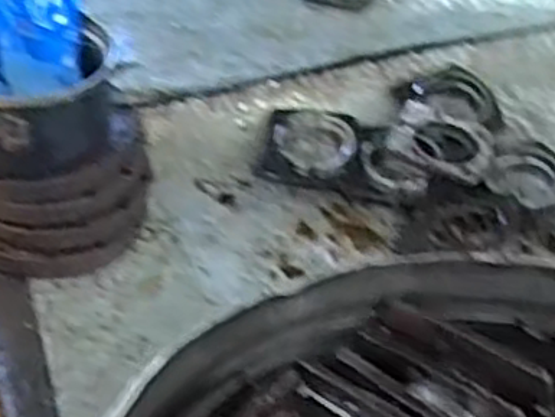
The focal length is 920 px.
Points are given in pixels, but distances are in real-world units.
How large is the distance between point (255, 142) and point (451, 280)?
73.2cm

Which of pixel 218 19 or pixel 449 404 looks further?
pixel 218 19

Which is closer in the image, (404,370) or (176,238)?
(404,370)

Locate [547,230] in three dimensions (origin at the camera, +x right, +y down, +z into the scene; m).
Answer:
(0.384, 0.031, 1.307)

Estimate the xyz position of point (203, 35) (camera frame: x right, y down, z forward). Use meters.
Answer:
(-0.132, -0.311, 1.640)

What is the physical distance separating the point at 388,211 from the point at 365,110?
0.190 m

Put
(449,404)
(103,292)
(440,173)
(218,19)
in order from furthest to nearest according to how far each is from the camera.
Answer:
(218,19), (440,173), (103,292), (449,404)

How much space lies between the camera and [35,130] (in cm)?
109.0

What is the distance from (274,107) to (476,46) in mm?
390

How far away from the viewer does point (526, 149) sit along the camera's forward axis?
1.404 metres

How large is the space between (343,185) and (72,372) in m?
0.483

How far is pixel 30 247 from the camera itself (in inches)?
46.49

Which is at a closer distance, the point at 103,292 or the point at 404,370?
the point at 404,370

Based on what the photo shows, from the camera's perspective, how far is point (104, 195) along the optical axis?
1168 millimetres

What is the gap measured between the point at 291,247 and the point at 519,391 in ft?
2.138

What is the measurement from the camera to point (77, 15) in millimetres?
1176

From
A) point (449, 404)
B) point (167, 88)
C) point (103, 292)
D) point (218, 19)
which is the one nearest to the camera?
point (449, 404)

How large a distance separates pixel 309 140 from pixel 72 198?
1.323 feet

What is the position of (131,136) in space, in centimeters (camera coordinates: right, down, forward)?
(-19.1, -9.5, 119.9)

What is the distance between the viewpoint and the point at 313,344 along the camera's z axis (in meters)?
0.729

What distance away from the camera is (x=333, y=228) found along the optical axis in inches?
52.11

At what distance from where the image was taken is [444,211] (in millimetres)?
1321

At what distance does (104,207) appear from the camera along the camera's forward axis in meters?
1.171
